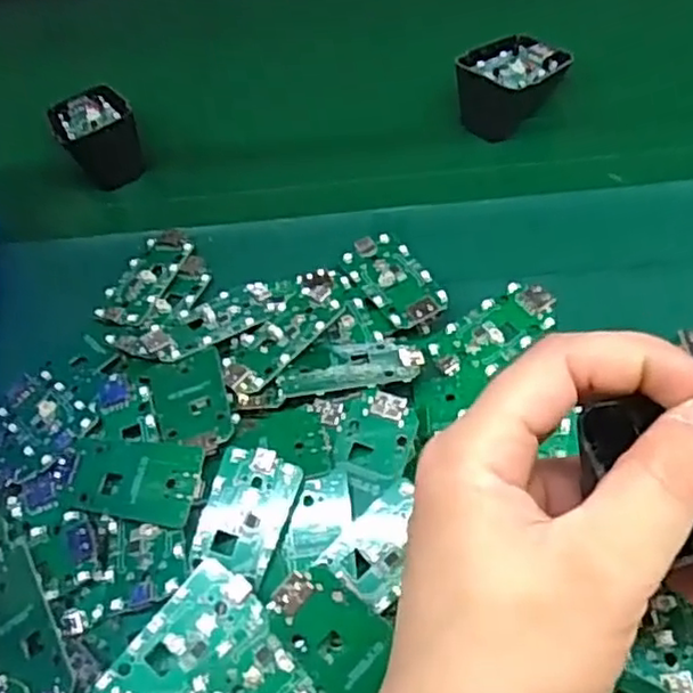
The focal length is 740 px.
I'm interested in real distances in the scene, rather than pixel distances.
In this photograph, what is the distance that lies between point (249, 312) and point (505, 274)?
0.125 metres

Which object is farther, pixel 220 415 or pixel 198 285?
pixel 198 285

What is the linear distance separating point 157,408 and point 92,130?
194 millimetres

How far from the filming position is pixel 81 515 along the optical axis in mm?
293

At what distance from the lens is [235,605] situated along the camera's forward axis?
26.3 centimetres

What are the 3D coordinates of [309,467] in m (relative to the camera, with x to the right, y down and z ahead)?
(-0.014, 0.048, 0.290)

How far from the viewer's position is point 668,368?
0.178 meters

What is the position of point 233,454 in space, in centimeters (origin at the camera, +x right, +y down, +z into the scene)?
(-4.4, 4.2, 28.9)

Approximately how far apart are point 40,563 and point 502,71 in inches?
13.48

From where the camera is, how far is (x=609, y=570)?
150 mm

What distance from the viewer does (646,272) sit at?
35.9 centimetres

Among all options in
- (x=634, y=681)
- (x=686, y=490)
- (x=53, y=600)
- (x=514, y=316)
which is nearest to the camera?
(x=686, y=490)

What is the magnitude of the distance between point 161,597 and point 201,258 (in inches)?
7.19

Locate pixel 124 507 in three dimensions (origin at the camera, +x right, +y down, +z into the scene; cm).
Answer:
(-8.7, 6.3, 28.9)

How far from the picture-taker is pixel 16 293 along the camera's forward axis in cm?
38.8

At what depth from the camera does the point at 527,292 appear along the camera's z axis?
1.160 ft

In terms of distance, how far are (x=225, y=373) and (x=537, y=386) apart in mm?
178

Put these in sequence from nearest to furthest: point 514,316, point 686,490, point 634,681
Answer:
point 686,490
point 634,681
point 514,316

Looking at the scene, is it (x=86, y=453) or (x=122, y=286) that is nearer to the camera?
(x=86, y=453)

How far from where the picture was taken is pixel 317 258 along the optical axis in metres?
0.377

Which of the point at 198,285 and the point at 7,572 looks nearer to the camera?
the point at 7,572

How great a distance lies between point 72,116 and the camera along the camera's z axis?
0.440 meters

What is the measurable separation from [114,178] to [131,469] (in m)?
0.206
